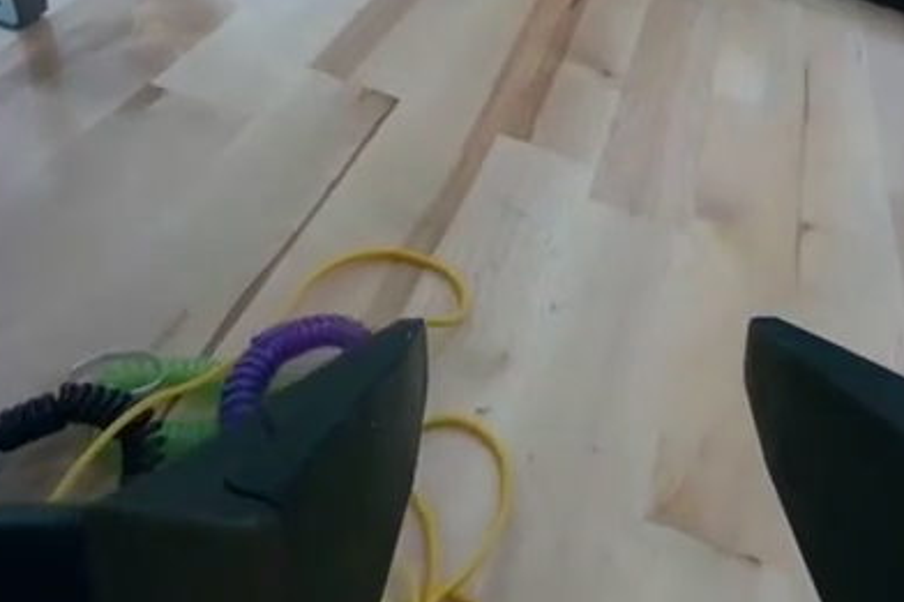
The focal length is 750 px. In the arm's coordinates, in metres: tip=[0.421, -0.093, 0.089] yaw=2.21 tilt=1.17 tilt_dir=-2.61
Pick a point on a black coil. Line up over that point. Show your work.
Black coil: at (91, 404)
Going straight down, the gripper lands at: (464, 599)
Offset right in the picture ~ -0.095 m
Offset up in the picture ~ 0.032 m
Picture right, in the arm's axes = (cos(yaw), sin(yaw)) = (cos(2.21), sin(2.21)) = (-0.597, 0.803)
Picture up, in the arm's axes = (-sin(yaw), cos(yaw)) = (-0.803, -0.597)
Move = offset right * picture right + offset up * picture up = -0.095 * (-0.597, 0.803) + 0.032 * (-0.803, -0.597) = (0.031, -0.095) m
New position = tip + move = (0.421, -0.093) + (0.031, -0.095) = (0.452, -0.188) m
Distance to move = sqrt(0.031**2 + (-0.095)**2) = 0.100 m
Lined up before the move (within 0.02 m)? 0.100 >= 0.02, so no
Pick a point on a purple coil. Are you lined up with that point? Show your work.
Purple coil: at (284, 342)
Going straight down, the gripper lands at: (464, 599)
Offset right in the picture ~ -0.055 m
Offset up in the picture ~ 0.056 m
Picture right, in the arm's axes = (cos(yaw), sin(yaw)) = (cos(2.21), sin(2.21)) = (-0.597, 0.803)
Picture up, in the arm's axes = (-sin(yaw), cos(yaw)) = (-0.803, -0.597)
Move = offset right * picture right + offset up * picture up = -0.055 * (-0.597, 0.803) + 0.056 * (-0.803, -0.597) = (-0.012, -0.078) m
New position = tip + move = (0.421, -0.093) + (-0.012, -0.078) = (0.409, -0.171) m
Distance to move = sqrt((-0.012)**2 + (-0.078)**2) = 0.079 m
Lined up (within 0.02 m)? 0.079 >= 0.02, so no
